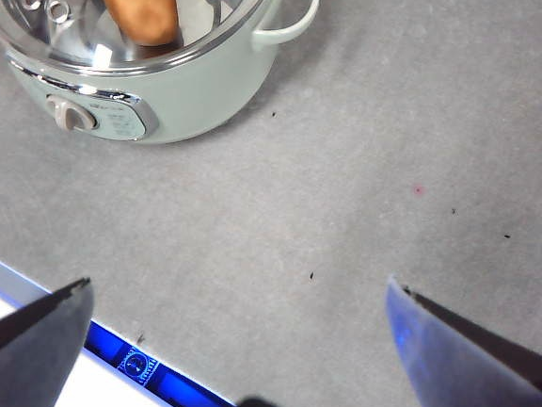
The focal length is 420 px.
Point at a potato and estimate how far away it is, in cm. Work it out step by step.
Location: (139, 9)
Edges: (111, 15), (177, 15)
Size in pixels = 177 - 111 = 66 px
Physical size ≈ 5.4 cm
Distance from the camera = focal length × physical size / size in pixels = 420 × 5.4 / 66 = 34.4 cm
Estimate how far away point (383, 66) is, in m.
0.445
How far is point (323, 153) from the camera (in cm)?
42.3
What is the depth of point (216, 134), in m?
0.429
